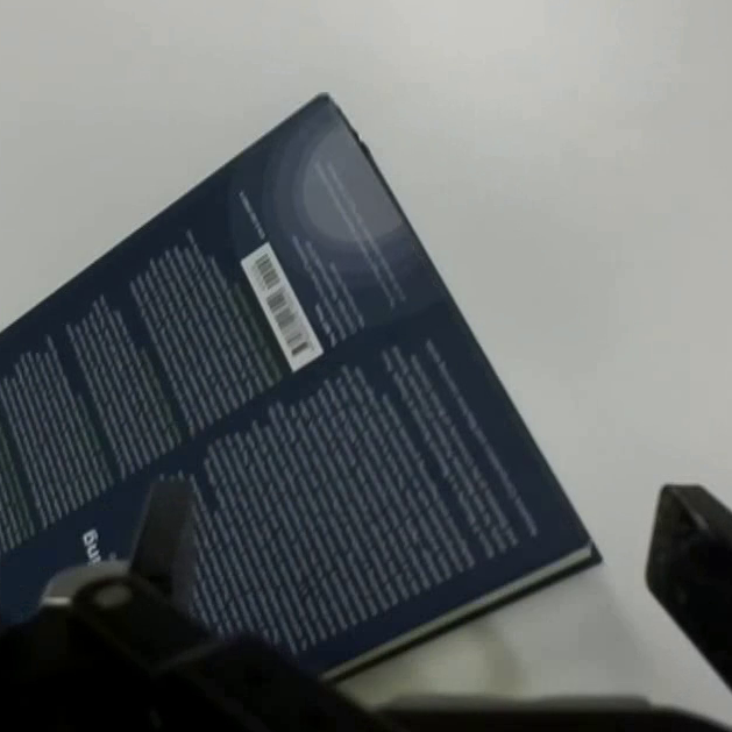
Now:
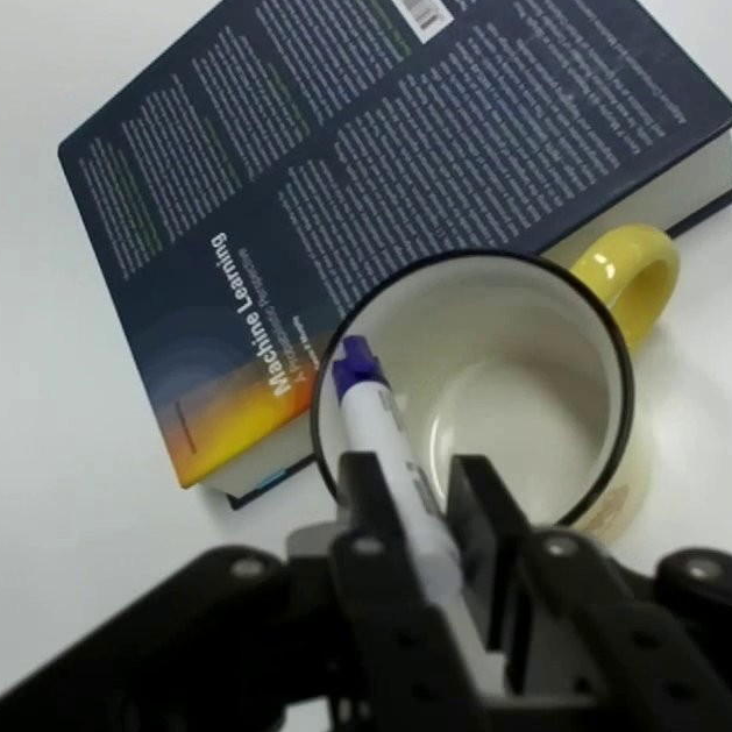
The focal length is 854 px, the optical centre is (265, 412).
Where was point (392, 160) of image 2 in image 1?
[260, 495]
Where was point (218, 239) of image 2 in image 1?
[89, 536]
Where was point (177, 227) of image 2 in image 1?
[49, 512]
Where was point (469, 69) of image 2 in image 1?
[336, 414]
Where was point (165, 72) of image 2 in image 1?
[40, 332]
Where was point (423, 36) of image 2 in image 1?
[293, 363]
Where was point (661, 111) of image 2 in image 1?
[515, 515]
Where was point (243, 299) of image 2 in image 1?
hidden
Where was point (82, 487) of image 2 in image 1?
out of view
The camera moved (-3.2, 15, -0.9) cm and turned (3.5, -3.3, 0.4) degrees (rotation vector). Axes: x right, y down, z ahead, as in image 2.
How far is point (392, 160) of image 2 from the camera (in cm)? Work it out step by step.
In image 1: (260, 495)
Lens distortion: small
Corrected for the turn = (260, 495) rotated by (-3.5, 3.3, -0.4) degrees = (310, 548)
Disparity in y = 548 - 160 = 388 px
Pixels from centre = 548 - 412 = 136 px
Depth = (focal length * move down - pixels from centre * move ahead) / disparity = (854 * 15 - 136 * (-0.9)) / 388 = (12810 - (-122.4)) / 388 = 12932.4 / 388 = 33.3 cm
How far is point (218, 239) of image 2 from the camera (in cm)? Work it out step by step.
In image 1: (89, 536)
Lens distortion: small
Corrected for the turn = (89, 536) rotated by (-3.5, 3.3, -0.4) degrees = (139, 589)
Disparity in y = 589 - 239 = 350 px
Pixels from centre = 589 - 412 = 177 px
Depth = (focal length * move down - pixels from centre * move ahead) / disparity = (854 * 15 - 177 * (-0.9)) / 350 = (12810 - (-159.3)) / 350 = 12969.3 / 350 = 37.1 cm
